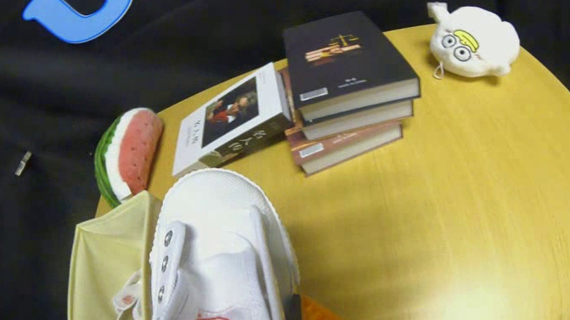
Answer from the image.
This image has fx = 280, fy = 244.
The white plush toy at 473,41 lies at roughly 351 mm from the camera.
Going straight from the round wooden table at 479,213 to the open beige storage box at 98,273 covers 565 mm.
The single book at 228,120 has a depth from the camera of 495 mm.
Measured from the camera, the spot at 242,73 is 778 mm away.
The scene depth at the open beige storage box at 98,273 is 331 mm.
